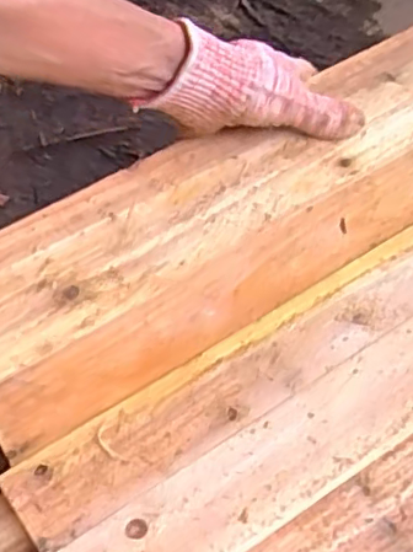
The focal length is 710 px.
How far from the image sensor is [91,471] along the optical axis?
1.223 ft

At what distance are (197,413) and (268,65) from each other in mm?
231

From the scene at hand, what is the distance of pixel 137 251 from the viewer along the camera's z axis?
45.7 cm

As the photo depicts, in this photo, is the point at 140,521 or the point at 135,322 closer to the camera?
the point at 140,521

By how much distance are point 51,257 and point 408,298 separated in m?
0.23

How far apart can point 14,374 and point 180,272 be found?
117 mm

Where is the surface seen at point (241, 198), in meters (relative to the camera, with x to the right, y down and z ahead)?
(0.024, -0.051, 0.478)

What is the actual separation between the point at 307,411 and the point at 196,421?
62 mm

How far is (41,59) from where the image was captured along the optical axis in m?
0.40

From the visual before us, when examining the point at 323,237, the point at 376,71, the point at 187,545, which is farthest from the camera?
the point at 376,71

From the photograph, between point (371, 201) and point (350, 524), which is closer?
point (350, 524)

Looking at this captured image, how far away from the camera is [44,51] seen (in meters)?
0.40

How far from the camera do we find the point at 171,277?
0.45m

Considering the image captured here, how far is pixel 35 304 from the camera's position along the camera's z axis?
43.9 centimetres

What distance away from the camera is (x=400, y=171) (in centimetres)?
48.5

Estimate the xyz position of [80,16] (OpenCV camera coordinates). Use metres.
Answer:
(-0.067, -0.138, 0.388)

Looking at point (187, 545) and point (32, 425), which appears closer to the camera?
point (187, 545)

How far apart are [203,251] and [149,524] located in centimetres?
17.4

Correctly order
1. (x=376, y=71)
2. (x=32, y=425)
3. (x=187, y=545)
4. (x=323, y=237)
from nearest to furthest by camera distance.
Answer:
(x=187, y=545)
(x=32, y=425)
(x=323, y=237)
(x=376, y=71)

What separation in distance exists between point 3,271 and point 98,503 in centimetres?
16.8

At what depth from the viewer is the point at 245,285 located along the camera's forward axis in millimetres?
433

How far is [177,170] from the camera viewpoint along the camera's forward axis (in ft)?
1.63

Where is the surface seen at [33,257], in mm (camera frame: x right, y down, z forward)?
(-110, -11, 459)
